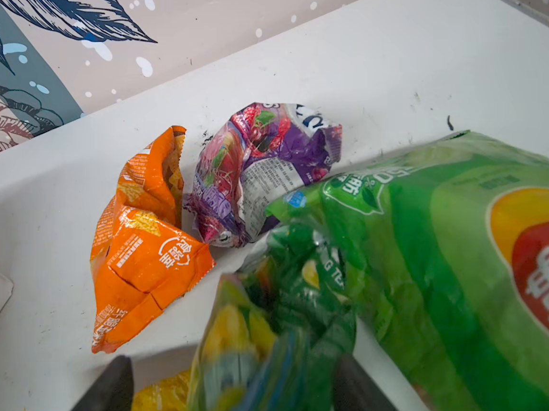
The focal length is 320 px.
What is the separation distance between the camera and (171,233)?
18.4cm

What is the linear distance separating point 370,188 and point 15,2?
433 millimetres

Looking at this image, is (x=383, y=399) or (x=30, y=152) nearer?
(x=383, y=399)

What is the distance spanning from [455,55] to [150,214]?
325 millimetres

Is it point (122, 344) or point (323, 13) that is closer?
point (122, 344)

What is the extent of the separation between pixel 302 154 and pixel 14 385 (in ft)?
0.920

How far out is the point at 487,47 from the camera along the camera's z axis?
0.332m

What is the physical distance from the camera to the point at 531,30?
0.333 metres

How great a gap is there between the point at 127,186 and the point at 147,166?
0.022m

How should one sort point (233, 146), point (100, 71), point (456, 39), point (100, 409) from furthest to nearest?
point (100, 71) → point (456, 39) → point (233, 146) → point (100, 409)

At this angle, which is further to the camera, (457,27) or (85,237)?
(457,27)

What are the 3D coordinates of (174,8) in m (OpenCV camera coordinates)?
(-0.128, -0.233, 0.382)

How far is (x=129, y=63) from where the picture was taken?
1.342ft

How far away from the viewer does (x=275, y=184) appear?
0.683 ft

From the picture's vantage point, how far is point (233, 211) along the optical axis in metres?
0.198

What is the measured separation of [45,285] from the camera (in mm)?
282

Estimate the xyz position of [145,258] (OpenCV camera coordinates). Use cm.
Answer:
(-8.1, 3.0, 19.2)

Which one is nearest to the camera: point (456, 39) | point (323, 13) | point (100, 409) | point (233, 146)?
point (100, 409)

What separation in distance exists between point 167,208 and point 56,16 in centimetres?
31.6

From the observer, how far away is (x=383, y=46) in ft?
1.199

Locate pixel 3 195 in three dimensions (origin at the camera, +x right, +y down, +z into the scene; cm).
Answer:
(-34.7, -1.1, 36.6)

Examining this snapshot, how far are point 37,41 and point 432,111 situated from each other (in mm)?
454

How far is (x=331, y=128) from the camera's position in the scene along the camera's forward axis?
0.202m
